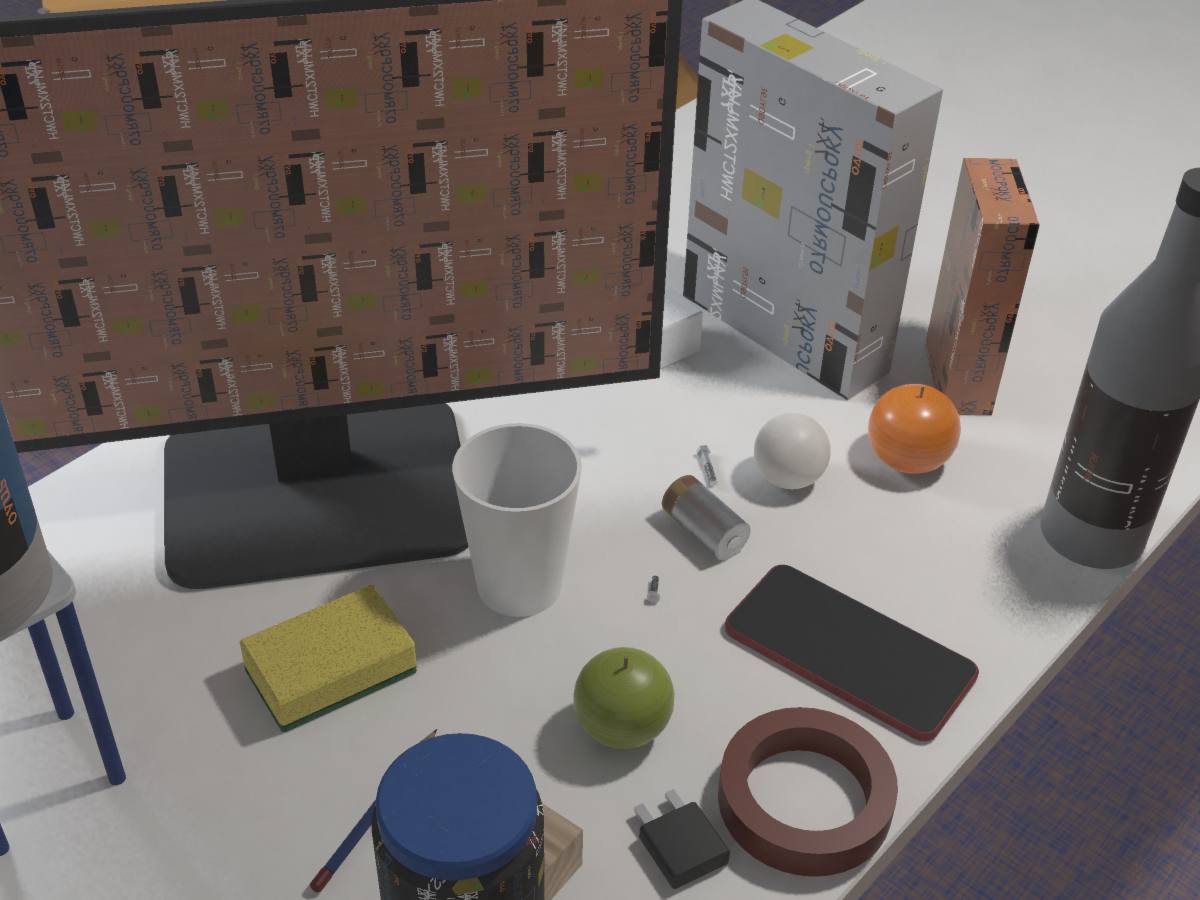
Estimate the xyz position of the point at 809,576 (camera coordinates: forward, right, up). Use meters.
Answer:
(1.104, 0.147, -0.089)

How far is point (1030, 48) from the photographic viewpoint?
66.66 inches

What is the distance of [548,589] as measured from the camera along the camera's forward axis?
3.513 ft

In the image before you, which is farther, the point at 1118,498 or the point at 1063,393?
the point at 1063,393

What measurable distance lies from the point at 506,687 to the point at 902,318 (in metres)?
0.514

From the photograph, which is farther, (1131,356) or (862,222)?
(862,222)

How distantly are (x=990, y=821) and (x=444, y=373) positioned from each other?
1.057 meters

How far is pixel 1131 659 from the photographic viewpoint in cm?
204.2

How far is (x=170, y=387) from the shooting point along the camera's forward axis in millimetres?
1071

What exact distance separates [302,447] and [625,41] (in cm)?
38.4

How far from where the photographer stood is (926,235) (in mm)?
1430

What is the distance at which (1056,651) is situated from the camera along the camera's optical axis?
1.069 metres

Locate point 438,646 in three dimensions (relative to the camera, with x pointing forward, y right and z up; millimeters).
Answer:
(1061, -109, -132)

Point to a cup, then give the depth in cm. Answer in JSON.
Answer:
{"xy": [518, 537], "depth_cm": 101.6}

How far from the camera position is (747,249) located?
49.69 inches

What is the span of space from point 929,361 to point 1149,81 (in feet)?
1.843

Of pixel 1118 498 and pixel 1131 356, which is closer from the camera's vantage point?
pixel 1131 356

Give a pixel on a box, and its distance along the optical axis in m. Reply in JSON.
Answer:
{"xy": [981, 282], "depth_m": 1.159}

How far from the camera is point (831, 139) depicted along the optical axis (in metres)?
1.137
